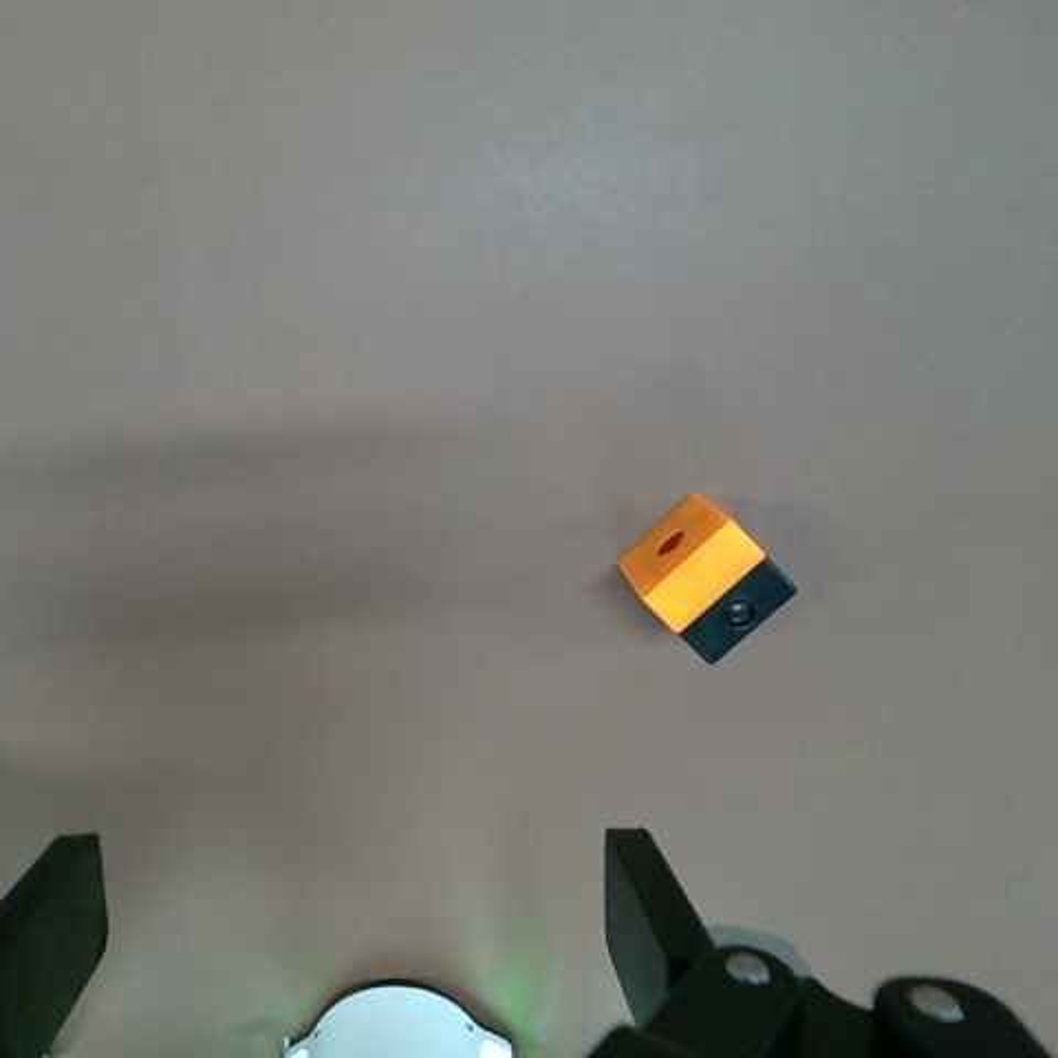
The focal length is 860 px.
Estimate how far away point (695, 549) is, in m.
0.507
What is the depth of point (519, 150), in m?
0.514
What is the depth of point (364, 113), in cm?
51.1
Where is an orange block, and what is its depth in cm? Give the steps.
Location: (686, 563)
Edges: (647, 600), (733, 521)
Apparent size = √((733 − 647)² + (600 − 521)²) = 117 px
True size ≈ 6.8 cm
Depth = focal length × true size ÷ apparent size = 860 × 6.8 ÷ 117 = 50.0 cm
